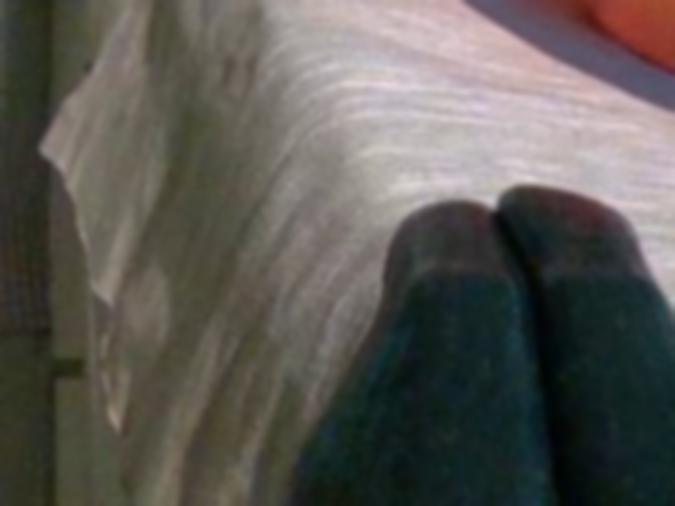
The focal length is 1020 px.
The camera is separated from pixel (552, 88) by 255 millimetres.
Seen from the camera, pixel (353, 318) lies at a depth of 177 millimetres.
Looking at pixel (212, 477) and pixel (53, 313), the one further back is pixel (53, 313).
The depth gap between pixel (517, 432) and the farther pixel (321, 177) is 141 millimetres.
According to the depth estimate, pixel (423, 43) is 255 millimetres from the camera.
